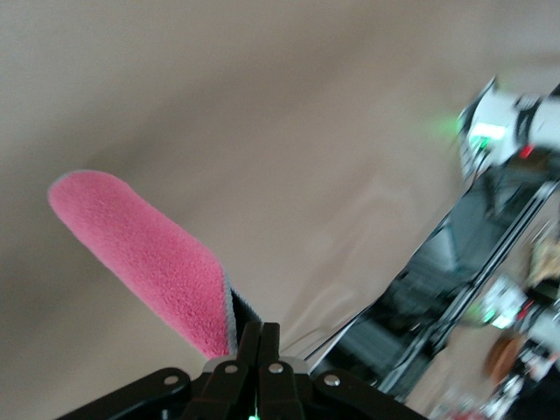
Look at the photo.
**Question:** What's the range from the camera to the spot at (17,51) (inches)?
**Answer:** 14.1 in.

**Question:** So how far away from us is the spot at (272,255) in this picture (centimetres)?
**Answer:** 65.6 cm.

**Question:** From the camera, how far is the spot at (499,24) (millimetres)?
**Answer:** 888 mm.

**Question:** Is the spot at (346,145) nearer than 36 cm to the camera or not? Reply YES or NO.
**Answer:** NO.

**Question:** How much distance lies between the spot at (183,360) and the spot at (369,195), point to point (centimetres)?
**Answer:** 51.4 cm.

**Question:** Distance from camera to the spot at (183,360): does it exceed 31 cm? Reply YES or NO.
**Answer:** YES.

